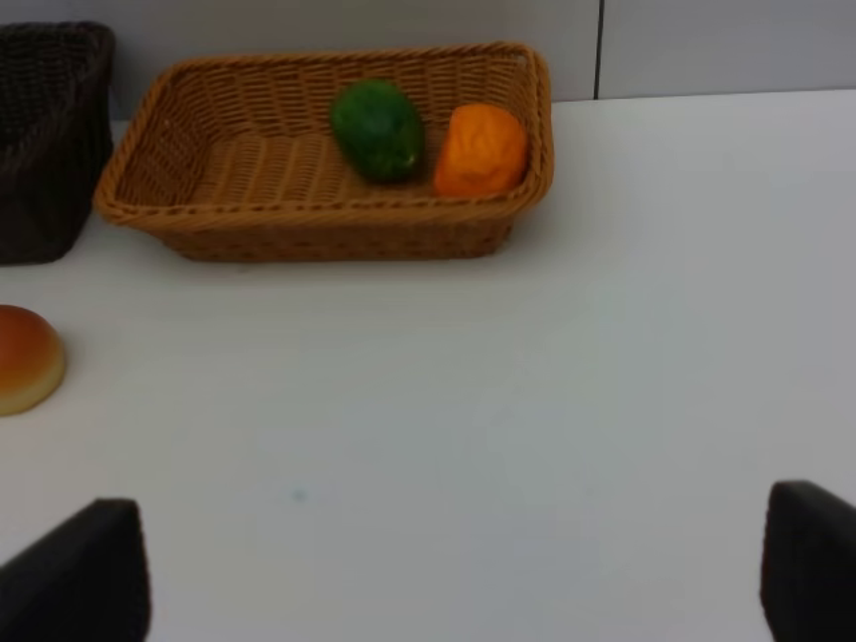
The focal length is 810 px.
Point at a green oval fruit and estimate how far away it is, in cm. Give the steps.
Pixel: (377, 130)
Edge pixels: (355, 83), (405, 181)
Size in the image = √((405 − 355)² + (181 − 83)²) = 110 px
Actual size ≈ 8.1 cm
Depth = focal length × actual size ÷ size in the image = 810 × 8.1 ÷ 110 = 59.6 cm
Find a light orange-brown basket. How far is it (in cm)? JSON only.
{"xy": [202, 161], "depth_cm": 66.5}
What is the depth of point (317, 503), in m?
0.451
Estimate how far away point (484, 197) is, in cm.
52.9
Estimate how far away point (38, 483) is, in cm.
47.3
